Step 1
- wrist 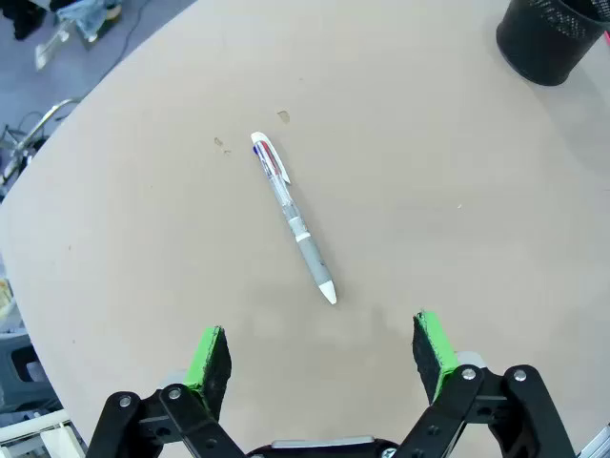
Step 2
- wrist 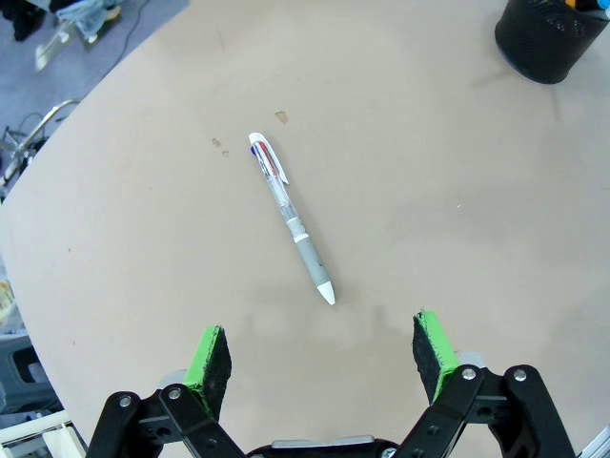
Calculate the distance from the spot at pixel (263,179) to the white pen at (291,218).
1.6 in
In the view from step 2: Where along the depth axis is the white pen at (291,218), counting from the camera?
9.7 in
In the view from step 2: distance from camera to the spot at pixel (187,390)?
3.8 in
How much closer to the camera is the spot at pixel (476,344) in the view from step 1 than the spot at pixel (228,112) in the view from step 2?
2.0 in
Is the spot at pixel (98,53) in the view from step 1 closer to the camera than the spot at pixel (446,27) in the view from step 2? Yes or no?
no
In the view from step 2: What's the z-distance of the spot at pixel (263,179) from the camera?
10.3 in
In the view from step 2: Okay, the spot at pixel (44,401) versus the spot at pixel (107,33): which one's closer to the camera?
the spot at pixel (44,401)
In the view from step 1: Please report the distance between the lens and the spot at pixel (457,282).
9.1 in
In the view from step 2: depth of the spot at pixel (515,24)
7.6 in
